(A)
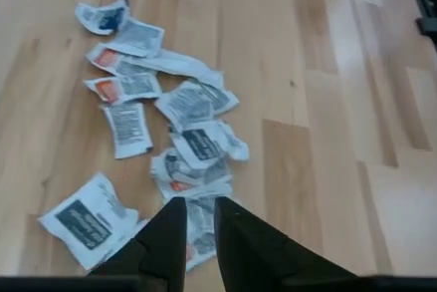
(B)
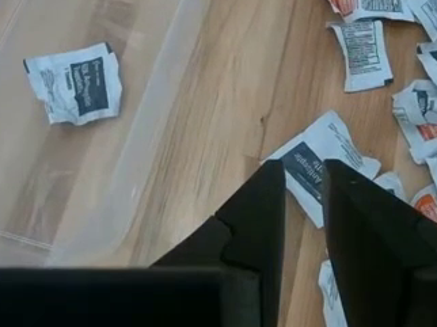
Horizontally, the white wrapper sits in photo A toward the left.
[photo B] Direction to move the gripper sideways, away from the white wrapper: left.
